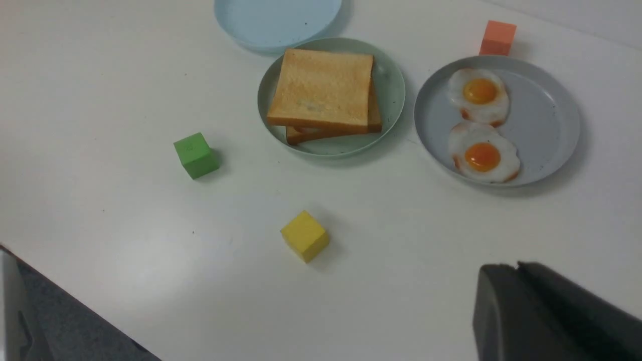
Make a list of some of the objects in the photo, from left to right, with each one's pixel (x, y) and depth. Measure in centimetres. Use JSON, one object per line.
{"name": "green cube", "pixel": [194, 154], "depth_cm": 52.6}
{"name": "toast bread slice", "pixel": [294, 135], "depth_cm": 54.5}
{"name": "yellow cube", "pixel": [304, 234], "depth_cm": 46.7}
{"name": "toast bread slice", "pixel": [319, 89], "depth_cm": 53.7}
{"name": "green plate", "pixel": [389, 85], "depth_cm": 58.5}
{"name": "fried egg", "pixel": [478, 151], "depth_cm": 52.1}
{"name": "fried egg", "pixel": [480, 96], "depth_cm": 55.5}
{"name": "orange block", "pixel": [498, 38], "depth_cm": 56.5}
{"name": "gray plate", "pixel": [543, 122], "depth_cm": 54.1}

